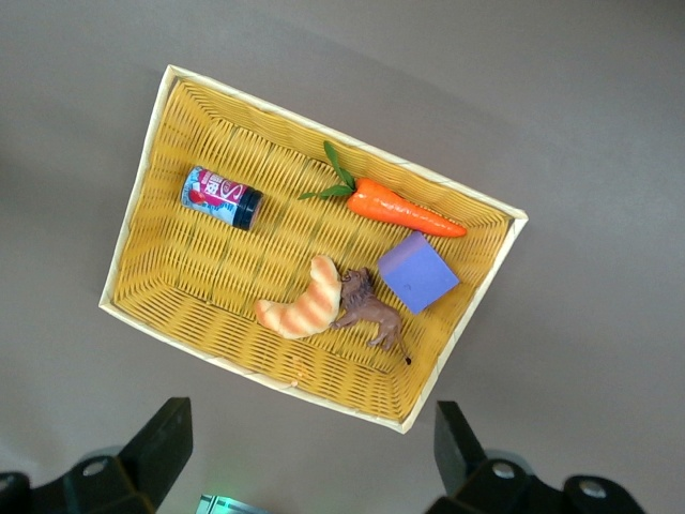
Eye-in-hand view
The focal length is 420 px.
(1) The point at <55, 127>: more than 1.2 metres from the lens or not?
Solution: No
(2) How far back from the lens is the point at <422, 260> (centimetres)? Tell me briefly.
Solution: The distance from the camera to the point at <422, 260> is 43.8 centimetres.
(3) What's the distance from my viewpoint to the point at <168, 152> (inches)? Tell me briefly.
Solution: The point at <168, 152> appears at a camera distance of 17.2 inches.
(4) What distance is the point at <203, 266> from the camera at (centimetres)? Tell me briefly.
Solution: The depth of the point at <203, 266> is 50.9 centimetres.
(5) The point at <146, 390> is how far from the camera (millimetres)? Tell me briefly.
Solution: The point at <146, 390> is at a depth of 559 millimetres.
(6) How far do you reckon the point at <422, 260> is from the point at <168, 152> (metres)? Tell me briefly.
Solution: The distance of the point at <422, 260> from the point at <168, 152> is about 0.292 metres.
